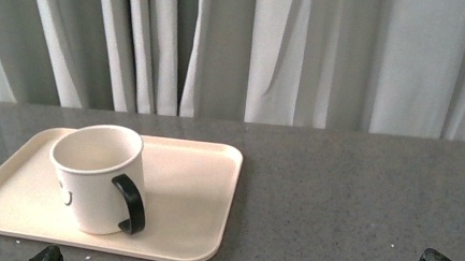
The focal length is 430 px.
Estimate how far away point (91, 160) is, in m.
0.482
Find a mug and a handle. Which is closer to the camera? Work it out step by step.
Mug: at (96, 159), depth ≈ 48.3 cm
Handle: at (132, 226), depth ≈ 41.9 cm
Depths: 41.9 < 48.3
Closer: handle
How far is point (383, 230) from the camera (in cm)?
46.4
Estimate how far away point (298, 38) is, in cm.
57.2
